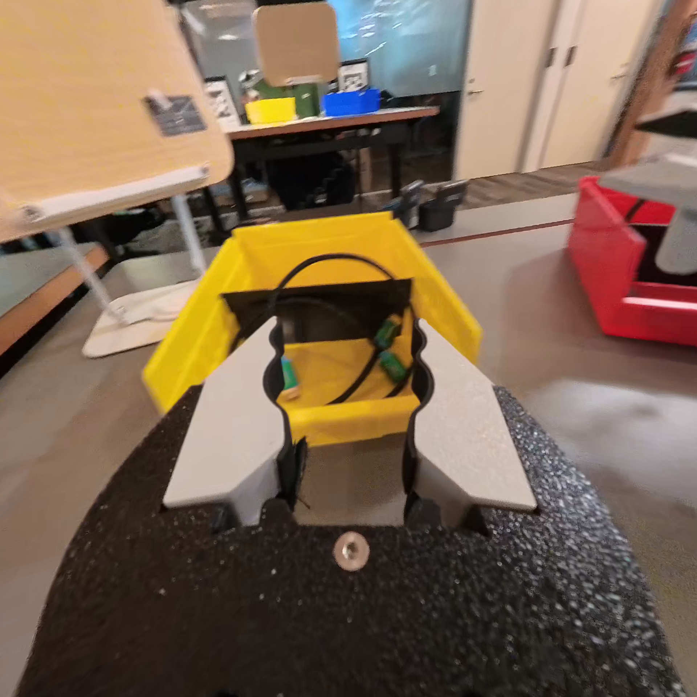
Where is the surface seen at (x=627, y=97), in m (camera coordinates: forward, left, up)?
(3.710, -3.535, 3.180)

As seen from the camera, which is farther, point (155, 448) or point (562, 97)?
point (562, 97)

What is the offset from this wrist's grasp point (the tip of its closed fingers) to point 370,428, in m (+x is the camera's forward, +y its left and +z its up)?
(0.061, -0.016, -0.073)

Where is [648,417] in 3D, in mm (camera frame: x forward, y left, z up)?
(242, -249, -57)

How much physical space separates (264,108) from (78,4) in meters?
1.625

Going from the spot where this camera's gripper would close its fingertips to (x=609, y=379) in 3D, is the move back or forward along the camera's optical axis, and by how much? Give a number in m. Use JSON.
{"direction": "forward", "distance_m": 0.124}

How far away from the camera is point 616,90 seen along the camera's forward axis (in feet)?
11.898

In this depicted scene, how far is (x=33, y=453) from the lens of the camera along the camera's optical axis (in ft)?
0.865

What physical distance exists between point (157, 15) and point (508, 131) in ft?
15.158

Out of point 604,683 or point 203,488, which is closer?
point 604,683

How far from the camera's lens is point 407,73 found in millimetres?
3132

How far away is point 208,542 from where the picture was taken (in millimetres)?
51

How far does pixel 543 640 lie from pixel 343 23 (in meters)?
4.181

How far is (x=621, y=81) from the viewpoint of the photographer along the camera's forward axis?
11.746ft

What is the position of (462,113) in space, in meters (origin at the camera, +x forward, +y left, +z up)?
(3.391, -1.320, 2.730)

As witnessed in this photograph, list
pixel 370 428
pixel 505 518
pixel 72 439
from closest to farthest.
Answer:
pixel 505 518 → pixel 370 428 → pixel 72 439

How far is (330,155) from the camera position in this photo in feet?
5.238

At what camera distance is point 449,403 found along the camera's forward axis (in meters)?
0.085

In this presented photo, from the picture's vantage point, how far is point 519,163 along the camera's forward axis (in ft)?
12.895

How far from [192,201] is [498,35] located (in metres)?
3.772

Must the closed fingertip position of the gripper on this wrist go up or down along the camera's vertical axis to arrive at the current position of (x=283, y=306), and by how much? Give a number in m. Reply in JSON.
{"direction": "up", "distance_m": 0.028}

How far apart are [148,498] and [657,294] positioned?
1.769 ft

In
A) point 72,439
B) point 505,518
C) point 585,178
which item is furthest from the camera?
point 585,178

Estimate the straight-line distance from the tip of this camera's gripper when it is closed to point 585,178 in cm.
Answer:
52.6

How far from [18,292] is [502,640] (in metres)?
0.641

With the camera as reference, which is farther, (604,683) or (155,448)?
(155,448)

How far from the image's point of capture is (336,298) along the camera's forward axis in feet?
0.996
